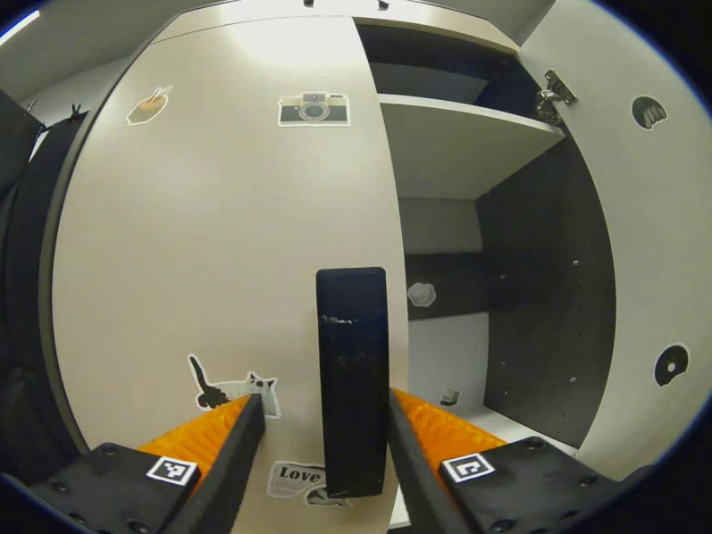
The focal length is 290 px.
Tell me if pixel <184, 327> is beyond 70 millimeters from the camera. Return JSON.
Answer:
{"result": true}
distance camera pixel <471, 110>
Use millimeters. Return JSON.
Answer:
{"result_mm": 248}
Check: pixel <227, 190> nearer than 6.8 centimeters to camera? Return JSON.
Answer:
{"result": false}
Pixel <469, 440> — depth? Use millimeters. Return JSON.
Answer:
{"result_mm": 82}
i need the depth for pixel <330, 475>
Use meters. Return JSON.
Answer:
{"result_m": 0.111}
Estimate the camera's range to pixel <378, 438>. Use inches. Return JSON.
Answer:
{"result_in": 4.6}
